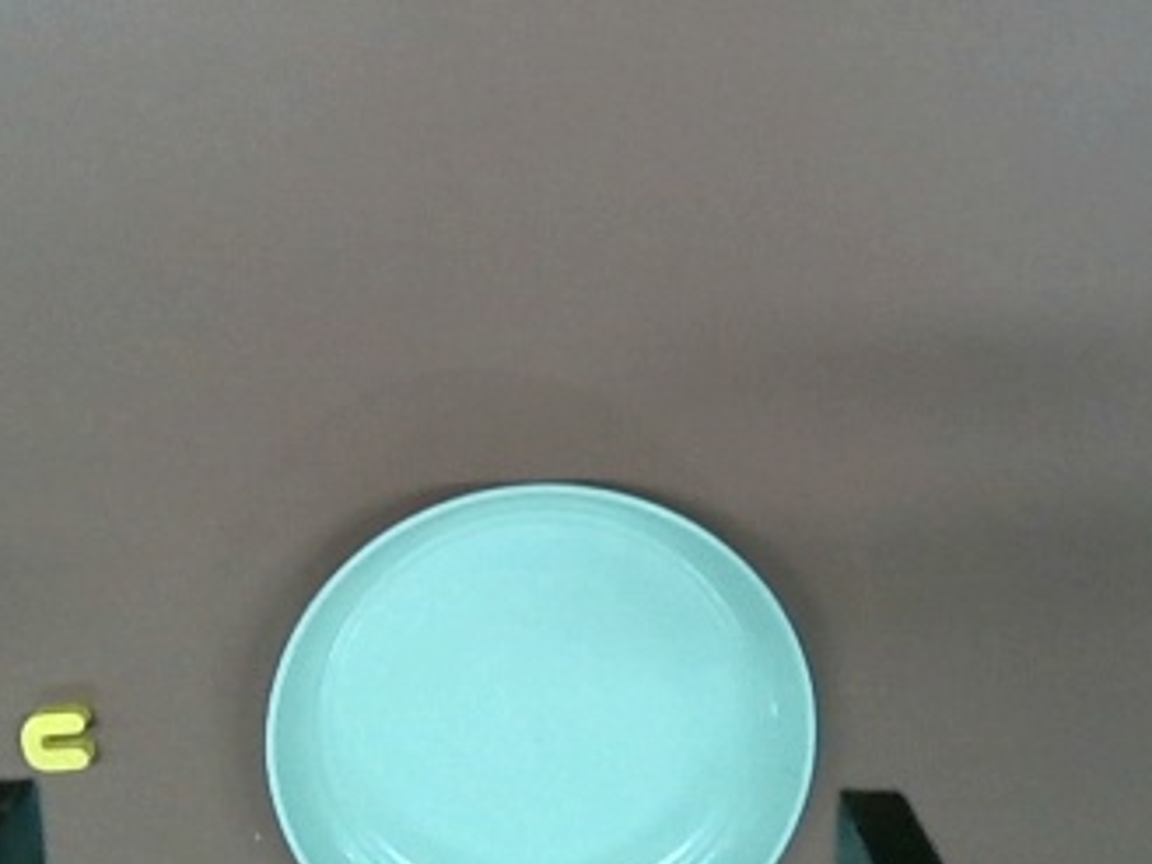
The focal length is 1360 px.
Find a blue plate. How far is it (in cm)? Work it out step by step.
Pixel: (544, 697)
Opposite edges: (267, 738), (814, 738)
Apparent size = 814 - 267 = 547 px
Physical size: about 19.8 cm
Distance from the camera = focal length * physical size / apparent size = 1360 * 19.8 / 547 = 49.2 cm
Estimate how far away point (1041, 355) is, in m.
0.49
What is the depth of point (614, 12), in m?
0.46
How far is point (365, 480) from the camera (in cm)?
49.2
